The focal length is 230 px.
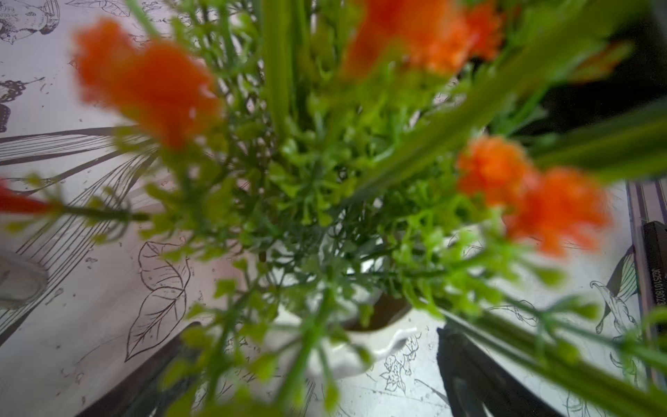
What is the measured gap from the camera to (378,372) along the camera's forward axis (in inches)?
5.88

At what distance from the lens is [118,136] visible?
0.20 meters

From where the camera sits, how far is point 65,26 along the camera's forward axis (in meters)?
0.25

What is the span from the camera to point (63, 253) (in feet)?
0.48

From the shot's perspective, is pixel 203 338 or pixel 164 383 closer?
pixel 164 383

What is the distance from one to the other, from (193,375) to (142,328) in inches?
2.99

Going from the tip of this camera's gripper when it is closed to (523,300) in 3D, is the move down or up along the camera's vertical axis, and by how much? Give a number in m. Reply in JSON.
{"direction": "down", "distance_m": 0.027}

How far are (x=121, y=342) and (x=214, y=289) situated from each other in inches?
2.03

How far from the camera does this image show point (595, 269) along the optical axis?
23.6 centimetres

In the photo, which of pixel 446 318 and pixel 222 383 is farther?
pixel 222 383

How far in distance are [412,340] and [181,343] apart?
147mm

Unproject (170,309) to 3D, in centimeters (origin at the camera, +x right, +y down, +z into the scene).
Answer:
(-9.3, 6.0, 14.3)

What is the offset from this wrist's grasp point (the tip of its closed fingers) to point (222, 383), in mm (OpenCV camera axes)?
(-56, 43, 35)

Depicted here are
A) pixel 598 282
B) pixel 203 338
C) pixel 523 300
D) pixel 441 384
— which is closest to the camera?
pixel 203 338

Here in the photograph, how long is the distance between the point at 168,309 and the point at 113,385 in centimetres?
3.9

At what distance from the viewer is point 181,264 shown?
0.515 feet

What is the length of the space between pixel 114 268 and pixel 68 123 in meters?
0.14

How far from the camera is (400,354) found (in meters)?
0.16

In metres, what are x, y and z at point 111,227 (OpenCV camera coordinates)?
(-0.144, 0.015, 0.159)

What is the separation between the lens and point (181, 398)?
8.1 cm

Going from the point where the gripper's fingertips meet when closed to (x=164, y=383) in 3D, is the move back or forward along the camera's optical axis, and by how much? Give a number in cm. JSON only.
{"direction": "back", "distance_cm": 2.6}

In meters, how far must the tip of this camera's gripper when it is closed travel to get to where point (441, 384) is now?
0.12

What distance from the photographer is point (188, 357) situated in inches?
3.20

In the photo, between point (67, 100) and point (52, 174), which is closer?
point (52, 174)

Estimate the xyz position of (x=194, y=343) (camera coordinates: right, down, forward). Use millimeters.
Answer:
(-47, 48, 85)

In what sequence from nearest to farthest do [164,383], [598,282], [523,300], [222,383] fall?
[164,383] → [222,383] → [523,300] → [598,282]

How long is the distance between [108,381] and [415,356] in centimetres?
17.9
